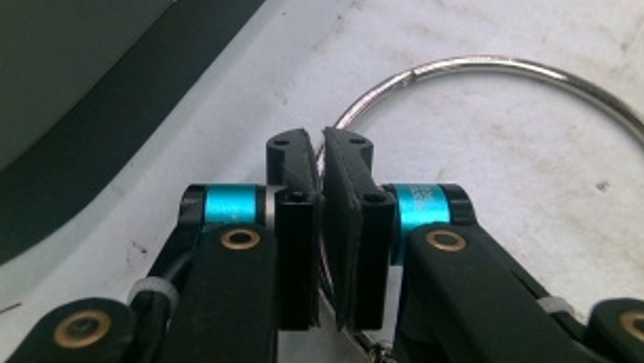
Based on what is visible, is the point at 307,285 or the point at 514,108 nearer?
the point at 307,285

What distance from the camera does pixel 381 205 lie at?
73mm

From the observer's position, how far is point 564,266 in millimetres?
107

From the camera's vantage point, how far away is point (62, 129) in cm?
8.9

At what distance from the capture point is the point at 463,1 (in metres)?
0.136

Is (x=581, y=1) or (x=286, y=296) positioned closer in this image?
(x=286, y=296)

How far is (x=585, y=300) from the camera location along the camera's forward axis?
0.105 m

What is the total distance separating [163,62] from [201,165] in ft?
0.090

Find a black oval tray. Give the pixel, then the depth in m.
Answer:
(36, 174), 0.091 m

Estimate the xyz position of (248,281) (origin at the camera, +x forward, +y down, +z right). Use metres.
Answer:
(0.060, 0.013, -0.010)

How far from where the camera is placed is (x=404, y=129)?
12.0 cm

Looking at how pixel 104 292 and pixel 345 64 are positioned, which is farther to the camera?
pixel 345 64

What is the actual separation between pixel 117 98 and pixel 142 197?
2.6 centimetres

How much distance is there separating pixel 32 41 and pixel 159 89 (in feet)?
0.181

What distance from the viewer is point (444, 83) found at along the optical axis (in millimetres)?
125

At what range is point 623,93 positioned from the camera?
125 millimetres

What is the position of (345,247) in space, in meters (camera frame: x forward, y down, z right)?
(0.079, 0.011, 0.004)

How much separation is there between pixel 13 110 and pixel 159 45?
54 mm
